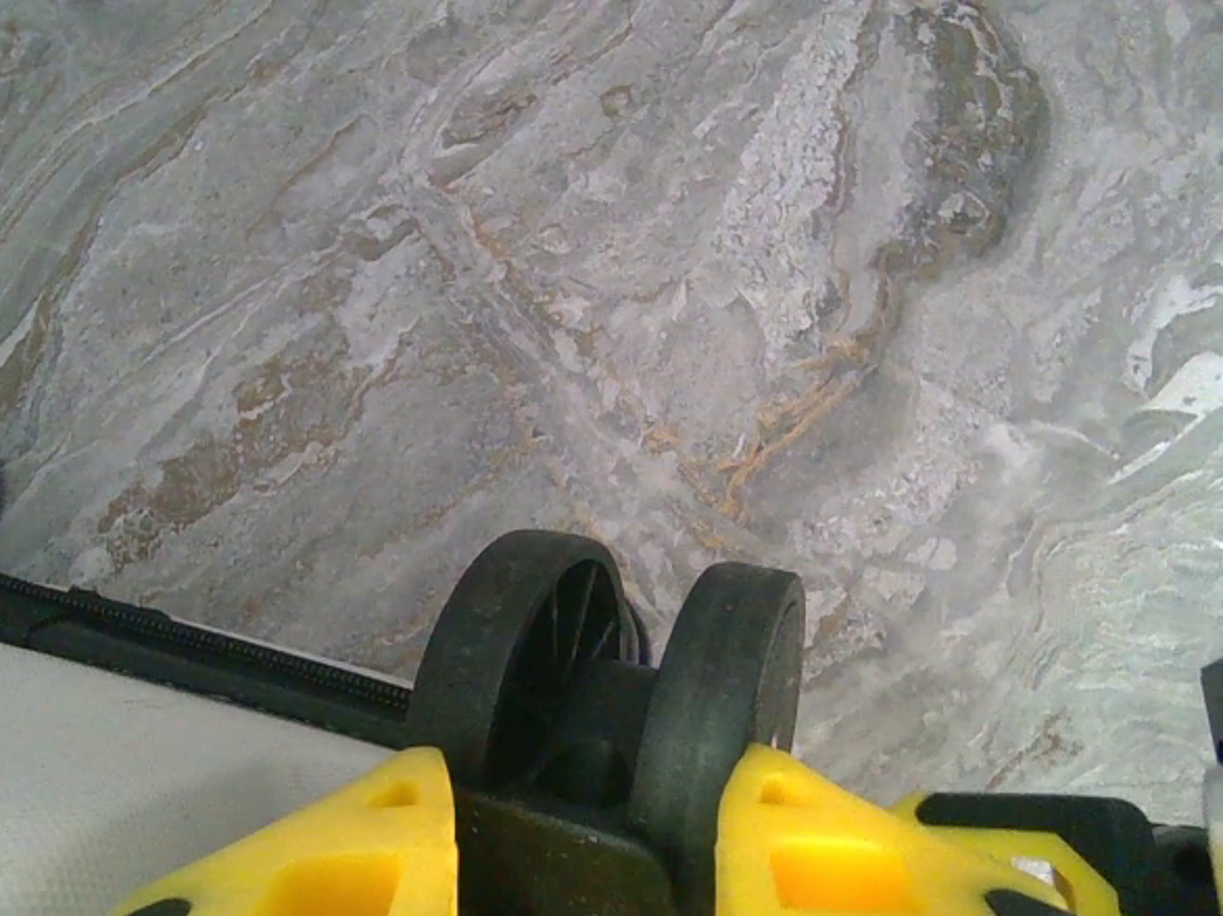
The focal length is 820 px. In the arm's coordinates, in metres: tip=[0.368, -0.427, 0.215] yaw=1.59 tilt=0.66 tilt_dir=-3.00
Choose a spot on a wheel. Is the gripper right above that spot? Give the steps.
Wheel: pixel (539, 606)
Where the gripper would land: (628, 721)
Error right in the picture: about -0.005 m
Error up in the picture: about 0.023 m
Picture right, in the arm's axes = (cos(yaw), sin(yaw)) = (cos(1.59), sin(1.59)) = (-0.019, 1.000)
Picture up, in the arm's axes = (-sin(yaw), cos(yaw)) = (-1.000, -0.019)
Move = error right * picture right + error up * picture up = -0.005 * (-0.019, 1.000) + 0.023 * (-1.000, -0.019) = (-0.023, -0.005) m
Target = tip + move = (0.368, -0.427) + (-0.023, -0.005) = (0.345, -0.432) m
Length of the move = sqrt((-0.023)^2 + (-0.005)^2) = 0.024 m
Lined up (within 0.02 m)? 0.024 >= 0.02, so no
